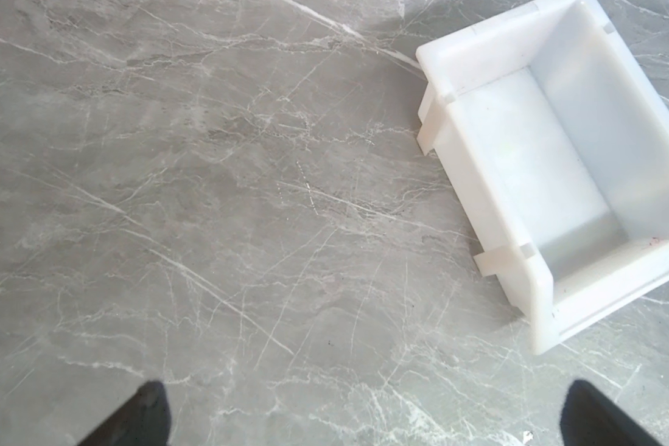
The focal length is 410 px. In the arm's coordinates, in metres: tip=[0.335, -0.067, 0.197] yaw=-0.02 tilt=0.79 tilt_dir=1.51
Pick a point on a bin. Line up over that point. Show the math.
Bin: at (493, 31)
Spot straight below the gripper: (360, 347)
Gap right in the picture ≈ 0.079 m
Gap up in the picture ≈ 0.172 m
Picture right, in the arm's axes = (cos(yaw), sin(yaw)) = (cos(-0.02), sin(-0.02)) = (1.000, -0.020)
Picture up, in the arm's axes = (-sin(yaw), cos(yaw)) = (0.020, 1.000)
Move = gap right × picture right + gap up × picture up = 0.079 × (1.000, -0.020) + 0.172 × (0.020, 1.000) = (0.082, 0.170) m
Goal = tip + move = (0.335, -0.067) + (0.082, 0.170) = (0.417, 0.103) m
Distance to move = √(0.082² + 0.170²) = 0.189 m
Lined up to begin with (within 0.02 m)? 0.189 ≥ 0.02, so no
